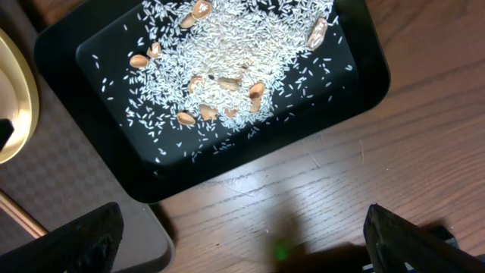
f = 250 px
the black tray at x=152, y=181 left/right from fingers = Left 10.3 cm.
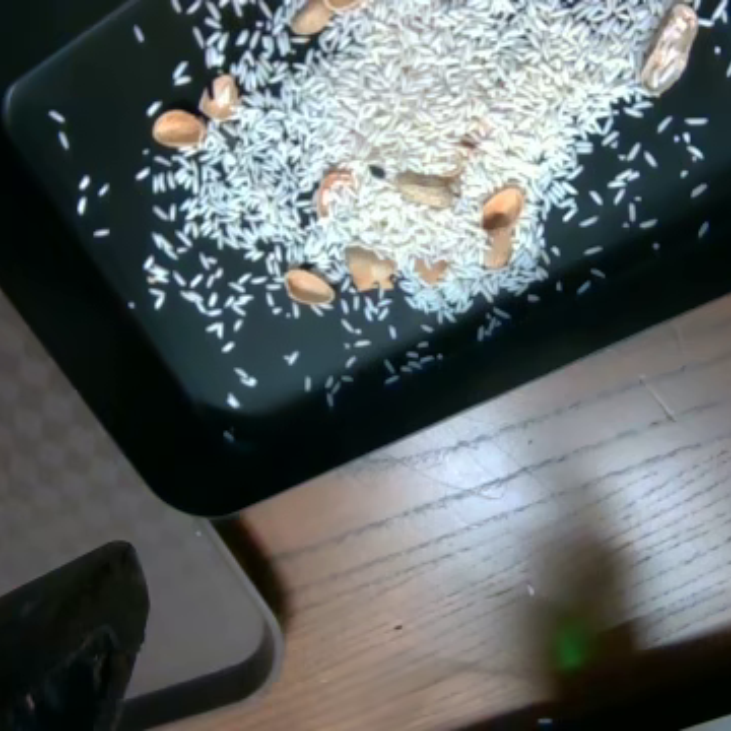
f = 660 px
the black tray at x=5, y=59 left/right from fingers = Left 16.0 cm.
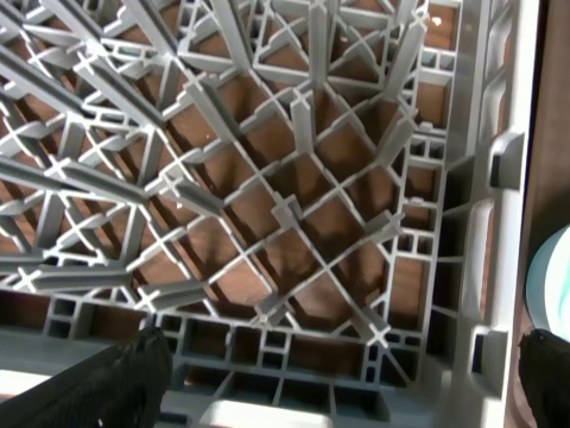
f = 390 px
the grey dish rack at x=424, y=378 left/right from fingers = Right 5.3 cm.
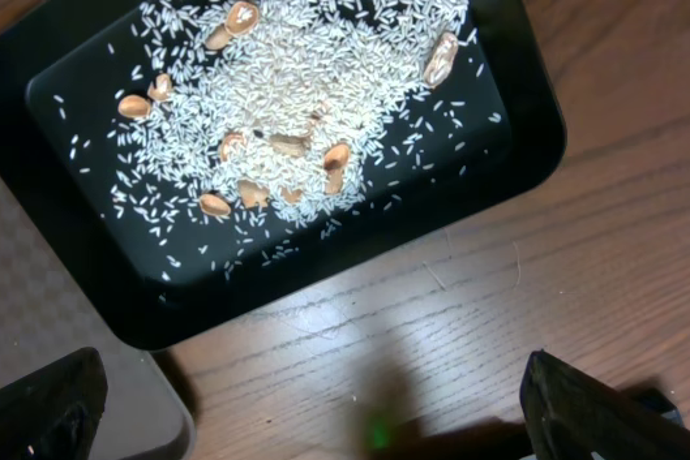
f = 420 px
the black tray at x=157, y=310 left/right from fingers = Left 10.3 cm.
